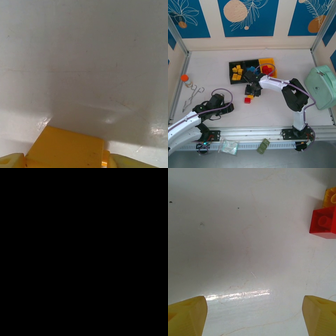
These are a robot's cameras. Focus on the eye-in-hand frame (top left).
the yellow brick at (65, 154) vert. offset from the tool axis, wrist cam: 0.4 cm up.
